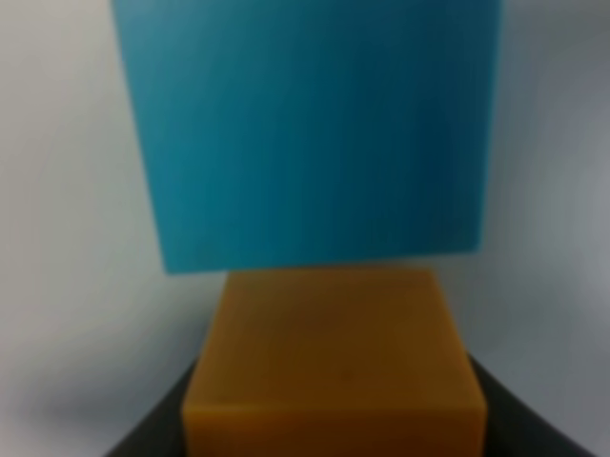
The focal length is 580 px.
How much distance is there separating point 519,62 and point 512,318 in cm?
6.4

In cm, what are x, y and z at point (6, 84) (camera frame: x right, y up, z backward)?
(-6.1, 3.0, -11.9)

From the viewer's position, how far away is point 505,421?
10.8 centimetres

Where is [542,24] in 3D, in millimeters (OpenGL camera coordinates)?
(47, 41, -118)

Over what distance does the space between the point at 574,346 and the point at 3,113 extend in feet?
0.482

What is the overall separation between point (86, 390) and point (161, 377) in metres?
0.019

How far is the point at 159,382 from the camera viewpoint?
153mm

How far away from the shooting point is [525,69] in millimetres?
121

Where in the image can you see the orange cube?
(334, 362)

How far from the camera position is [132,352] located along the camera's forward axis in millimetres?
149

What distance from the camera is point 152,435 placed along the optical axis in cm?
10.7

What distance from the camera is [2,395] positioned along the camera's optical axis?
0.151m

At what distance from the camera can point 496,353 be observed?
15.3 cm

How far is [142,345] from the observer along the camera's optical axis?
0.485ft
